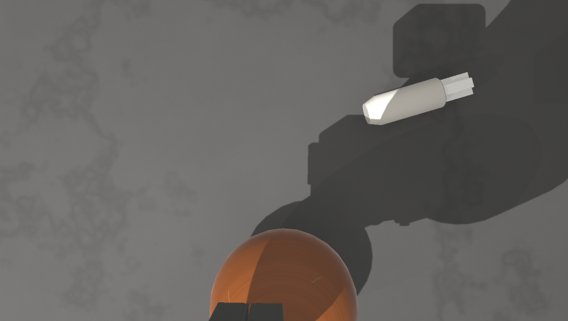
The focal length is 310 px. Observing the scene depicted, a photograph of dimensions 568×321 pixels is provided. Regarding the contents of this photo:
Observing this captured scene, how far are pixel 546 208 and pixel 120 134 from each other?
0.24 metres

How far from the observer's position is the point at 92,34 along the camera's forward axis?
17.2cm

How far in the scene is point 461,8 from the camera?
0.17 m

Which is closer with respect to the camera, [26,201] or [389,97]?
[389,97]

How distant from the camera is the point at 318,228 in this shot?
0.573 ft

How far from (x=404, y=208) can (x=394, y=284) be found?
0.04 metres

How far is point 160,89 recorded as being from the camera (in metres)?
0.17

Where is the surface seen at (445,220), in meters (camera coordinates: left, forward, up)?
(-0.090, 0.173, -0.033)

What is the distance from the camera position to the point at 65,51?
173 millimetres

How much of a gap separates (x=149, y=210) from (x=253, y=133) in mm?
74

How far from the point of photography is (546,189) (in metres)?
0.17

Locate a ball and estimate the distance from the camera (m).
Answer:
(288,277), 0.117 m

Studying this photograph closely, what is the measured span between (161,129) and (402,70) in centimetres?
13.8

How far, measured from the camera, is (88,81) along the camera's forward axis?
17.4 cm

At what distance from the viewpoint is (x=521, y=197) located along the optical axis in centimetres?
17.1

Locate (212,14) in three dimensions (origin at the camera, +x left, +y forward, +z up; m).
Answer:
(0.039, 0.170, 0.080)

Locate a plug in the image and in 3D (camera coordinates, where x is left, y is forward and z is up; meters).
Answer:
(416, 99), at (-0.067, 0.157, 0.031)
